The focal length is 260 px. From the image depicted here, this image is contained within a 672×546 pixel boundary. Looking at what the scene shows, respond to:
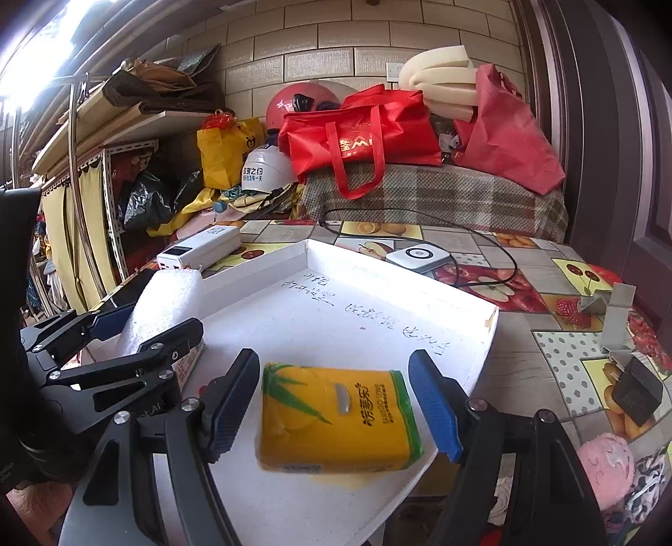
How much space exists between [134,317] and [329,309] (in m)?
0.18

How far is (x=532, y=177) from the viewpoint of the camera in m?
0.43

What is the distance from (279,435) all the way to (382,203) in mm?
595

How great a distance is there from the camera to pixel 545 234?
0.48 meters

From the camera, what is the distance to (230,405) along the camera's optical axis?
0.250 ft

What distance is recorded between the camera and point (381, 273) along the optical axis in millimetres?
267

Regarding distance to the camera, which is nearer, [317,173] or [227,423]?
[227,423]

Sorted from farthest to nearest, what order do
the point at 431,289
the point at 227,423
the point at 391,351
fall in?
1. the point at 431,289
2. the point at 391,351
3. the point at 227,423

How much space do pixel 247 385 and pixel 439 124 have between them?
824 millimetres

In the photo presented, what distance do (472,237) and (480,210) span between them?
16.4cm

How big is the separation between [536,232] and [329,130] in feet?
1.87

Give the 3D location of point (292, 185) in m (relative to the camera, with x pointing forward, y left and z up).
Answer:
(0.737, 0.122, 0.299)

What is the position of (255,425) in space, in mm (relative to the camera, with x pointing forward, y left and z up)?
(148, 51, -93)

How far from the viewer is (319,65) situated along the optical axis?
0.70 m

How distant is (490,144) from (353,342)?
56.8cm

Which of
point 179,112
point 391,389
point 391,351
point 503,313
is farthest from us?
point 179,112

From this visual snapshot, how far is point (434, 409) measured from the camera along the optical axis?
0.08 metres

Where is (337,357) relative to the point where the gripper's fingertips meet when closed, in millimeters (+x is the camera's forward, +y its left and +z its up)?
(77, -3, -23)

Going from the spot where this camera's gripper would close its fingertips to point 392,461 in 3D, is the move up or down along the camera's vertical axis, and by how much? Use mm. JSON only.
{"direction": "down", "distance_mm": 39}

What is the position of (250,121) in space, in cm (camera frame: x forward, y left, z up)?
(75.7, 29.5, 58.2)

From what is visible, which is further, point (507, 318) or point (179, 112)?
point (179, 112)

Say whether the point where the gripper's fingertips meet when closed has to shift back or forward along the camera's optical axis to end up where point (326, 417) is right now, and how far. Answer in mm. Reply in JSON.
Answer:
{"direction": "back", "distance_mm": 28}

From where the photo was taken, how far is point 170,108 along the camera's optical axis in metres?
0.52

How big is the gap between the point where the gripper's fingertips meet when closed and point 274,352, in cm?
9.8

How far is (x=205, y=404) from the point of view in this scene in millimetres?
71

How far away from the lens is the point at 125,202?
2.295ft
